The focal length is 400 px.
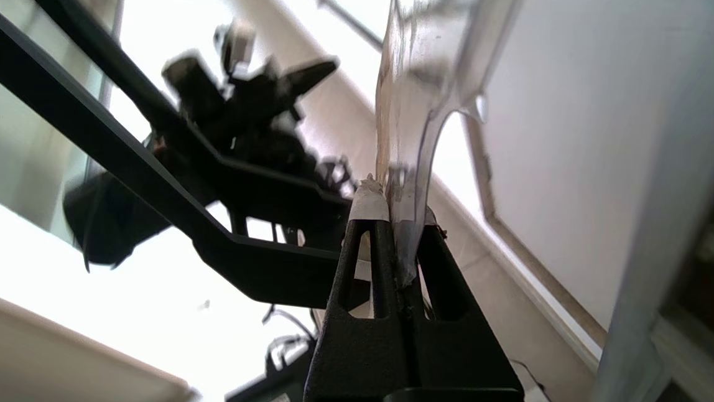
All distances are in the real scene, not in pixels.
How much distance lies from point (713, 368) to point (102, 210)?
0.69m

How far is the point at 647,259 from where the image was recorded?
1.004 ft

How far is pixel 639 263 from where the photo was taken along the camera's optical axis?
1.048 ft

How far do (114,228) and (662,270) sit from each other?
0.64 metres

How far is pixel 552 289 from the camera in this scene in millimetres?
1167

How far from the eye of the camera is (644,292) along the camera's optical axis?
32.9 cm

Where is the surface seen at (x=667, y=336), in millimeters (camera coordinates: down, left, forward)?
(114, -262, 334)

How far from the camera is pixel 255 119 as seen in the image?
0.56 metres

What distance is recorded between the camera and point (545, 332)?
1280 millimetres

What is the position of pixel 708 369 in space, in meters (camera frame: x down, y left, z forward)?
(0.132, -0.275, 0.310)

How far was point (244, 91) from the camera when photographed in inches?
21.56

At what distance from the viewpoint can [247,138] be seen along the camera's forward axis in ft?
1.83

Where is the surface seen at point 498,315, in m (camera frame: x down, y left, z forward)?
(0.396, -0.486, 1.371)

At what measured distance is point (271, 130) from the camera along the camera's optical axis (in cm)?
57.1
